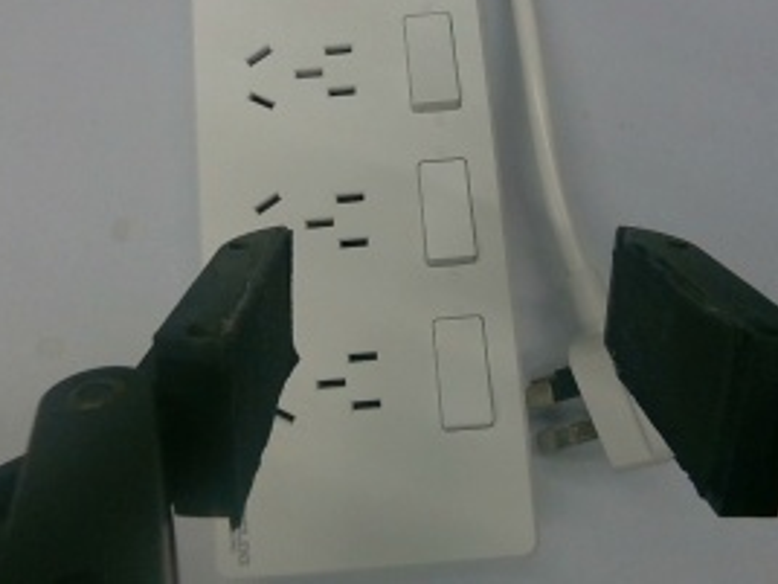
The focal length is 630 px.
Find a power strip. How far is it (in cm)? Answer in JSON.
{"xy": [346, 132], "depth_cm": 18.0}
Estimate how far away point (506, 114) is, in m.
0.204
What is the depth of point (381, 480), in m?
0.168
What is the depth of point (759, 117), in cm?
20.3
